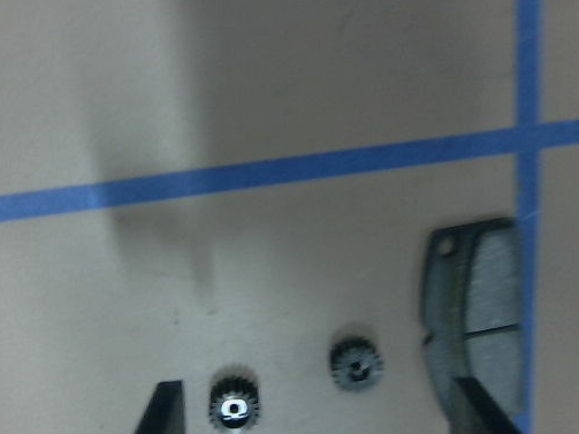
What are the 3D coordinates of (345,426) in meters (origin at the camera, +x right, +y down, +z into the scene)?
(0.025, 0.094, 0.242)

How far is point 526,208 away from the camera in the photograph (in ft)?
0.732

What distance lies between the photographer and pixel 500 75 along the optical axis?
0.207 meters

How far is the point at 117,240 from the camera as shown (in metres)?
0.206

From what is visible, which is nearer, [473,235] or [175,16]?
[175,16]

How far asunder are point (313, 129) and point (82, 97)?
86mm

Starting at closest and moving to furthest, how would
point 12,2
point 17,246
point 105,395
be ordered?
1. point 12,2
2. point 17,246
3. point 105,395

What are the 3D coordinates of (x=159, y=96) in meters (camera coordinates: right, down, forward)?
(-0.048, -0.044, 0.194)

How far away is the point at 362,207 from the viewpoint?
0.705ft

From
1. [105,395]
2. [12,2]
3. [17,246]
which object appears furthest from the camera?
[105,395]

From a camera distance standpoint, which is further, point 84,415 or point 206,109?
point 84,415

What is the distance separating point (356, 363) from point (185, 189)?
0.102 metres

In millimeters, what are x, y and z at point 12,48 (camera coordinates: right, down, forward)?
(-98, -59, 184)

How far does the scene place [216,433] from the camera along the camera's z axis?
235 mm

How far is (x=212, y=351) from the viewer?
224mm

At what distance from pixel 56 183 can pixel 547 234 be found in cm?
19.9

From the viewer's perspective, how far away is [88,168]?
19.8 centimetres

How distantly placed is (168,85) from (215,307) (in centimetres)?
9.0

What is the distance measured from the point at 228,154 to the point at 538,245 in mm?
135

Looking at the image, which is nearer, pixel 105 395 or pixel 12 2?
pixel 12 2

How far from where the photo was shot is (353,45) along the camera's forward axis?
0.197m

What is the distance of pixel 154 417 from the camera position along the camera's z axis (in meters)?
0.129

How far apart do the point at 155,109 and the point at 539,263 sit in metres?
0.170
